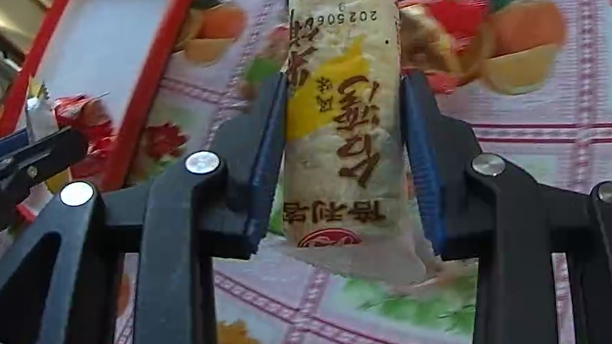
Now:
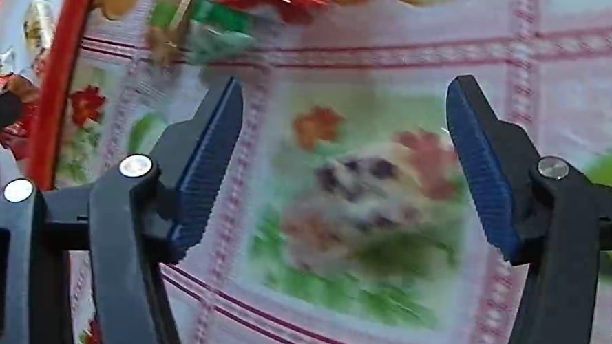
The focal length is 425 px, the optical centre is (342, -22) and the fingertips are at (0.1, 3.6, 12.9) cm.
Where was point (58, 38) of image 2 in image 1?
[142, 76]
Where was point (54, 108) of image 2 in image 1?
[130, 140]
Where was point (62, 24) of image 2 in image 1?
[148, 65]
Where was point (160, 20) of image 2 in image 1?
[259, 77]
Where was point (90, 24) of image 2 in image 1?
[171, 66]
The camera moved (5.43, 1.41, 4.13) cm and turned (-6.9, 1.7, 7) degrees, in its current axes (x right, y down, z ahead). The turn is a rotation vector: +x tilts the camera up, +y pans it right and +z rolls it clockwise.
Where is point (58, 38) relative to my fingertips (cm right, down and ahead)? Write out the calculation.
Same point in image 1: (142, 76)
Lens distortion: too large to triangulate
Depth: about 25.7 cm
Right of the camera: about -20.7 cm
Down from the camera: about 4.4 cm
From the fingertips = (right, down, depth) - fingertips = (-20.7, 4.4, 25.7) - (0.1, 3.6, 12.9) = (-20.8, 0.8, 12.8) cm
Is that point where the fingertips would close? no
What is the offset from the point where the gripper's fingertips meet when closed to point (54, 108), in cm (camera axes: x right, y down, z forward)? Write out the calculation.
Same point in image 1: (130, 140)
Lens distortion: too large to triangulate
Depth: about 24.5 cm
Right of the camera: about -20.8 cm
Down from the camera: about 9.4 cm
From the fingertips = (right, down, depth) - fingertips = (-20.8, 9.4, 24.5) - (0.1, 3.6, 12.9) = (-20.9, 5.8, 11.6) cm
Is that point where the fingertips would close? no
